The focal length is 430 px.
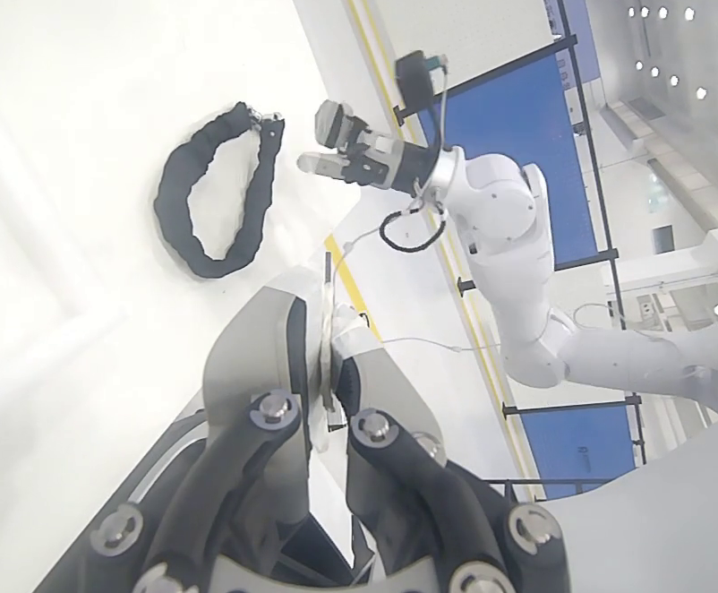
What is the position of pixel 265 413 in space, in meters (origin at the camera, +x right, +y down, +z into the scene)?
(-0.019, 0.024, 0.085)

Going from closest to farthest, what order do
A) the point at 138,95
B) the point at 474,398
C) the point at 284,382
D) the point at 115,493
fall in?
the point at 284,382, the point at 115,493, the point at 138,95, the point at 474,398

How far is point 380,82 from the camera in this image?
9.503 feet

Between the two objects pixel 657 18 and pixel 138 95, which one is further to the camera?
pixel 657 18

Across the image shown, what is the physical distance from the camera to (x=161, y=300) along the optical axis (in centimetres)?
38.3

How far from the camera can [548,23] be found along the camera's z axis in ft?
8.138

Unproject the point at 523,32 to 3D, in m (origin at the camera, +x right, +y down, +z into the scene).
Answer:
(0.951, -1.526, 2.542)

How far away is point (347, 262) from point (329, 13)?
4.705ft

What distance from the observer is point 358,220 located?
7.449ft

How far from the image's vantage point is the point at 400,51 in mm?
2806

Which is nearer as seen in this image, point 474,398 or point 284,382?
point 284,382

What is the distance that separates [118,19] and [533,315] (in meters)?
0.582

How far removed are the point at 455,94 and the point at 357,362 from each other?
3.112 meters

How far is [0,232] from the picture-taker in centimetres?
25.9

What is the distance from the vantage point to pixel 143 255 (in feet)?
1.227

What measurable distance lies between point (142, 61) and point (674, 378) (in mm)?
730

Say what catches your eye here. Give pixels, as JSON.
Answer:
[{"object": "key", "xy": [325, 323]}]

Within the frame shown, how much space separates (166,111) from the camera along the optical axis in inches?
16.88
